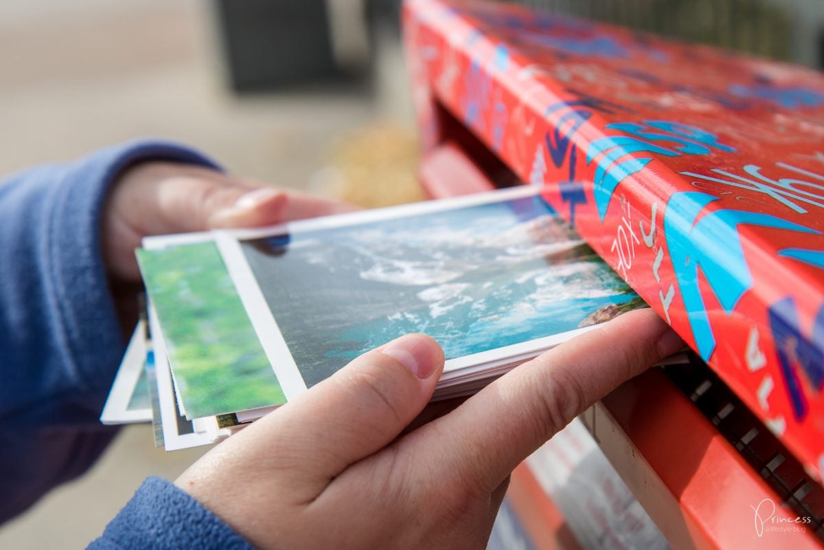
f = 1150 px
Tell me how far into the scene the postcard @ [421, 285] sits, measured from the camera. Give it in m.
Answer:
That's 0.356 metres.
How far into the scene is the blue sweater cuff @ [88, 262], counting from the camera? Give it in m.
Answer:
Approximately 0.426 metres.
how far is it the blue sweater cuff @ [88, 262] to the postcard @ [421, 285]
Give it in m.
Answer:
Approximately 0.141 metres.
